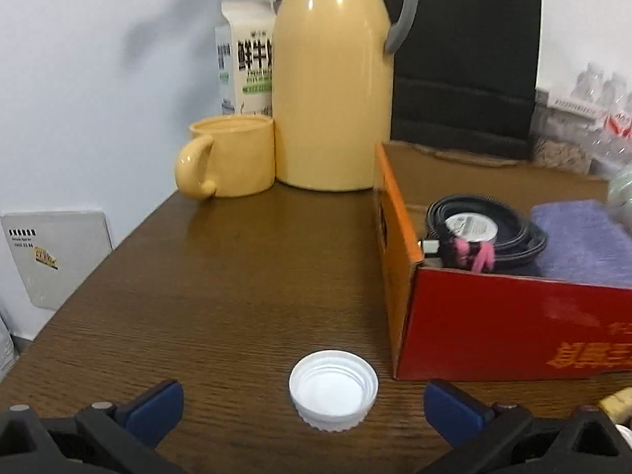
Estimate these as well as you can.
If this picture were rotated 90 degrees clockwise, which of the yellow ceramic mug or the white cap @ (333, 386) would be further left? the white cap
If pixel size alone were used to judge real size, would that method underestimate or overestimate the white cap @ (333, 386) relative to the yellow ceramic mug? overestimate
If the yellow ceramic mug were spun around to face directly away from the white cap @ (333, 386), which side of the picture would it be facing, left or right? left
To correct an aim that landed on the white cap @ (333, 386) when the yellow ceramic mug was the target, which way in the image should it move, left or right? left
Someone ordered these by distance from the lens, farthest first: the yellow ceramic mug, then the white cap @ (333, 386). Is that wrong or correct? correct
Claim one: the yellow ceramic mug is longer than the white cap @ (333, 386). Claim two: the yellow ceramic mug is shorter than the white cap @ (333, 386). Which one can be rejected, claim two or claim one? claim two
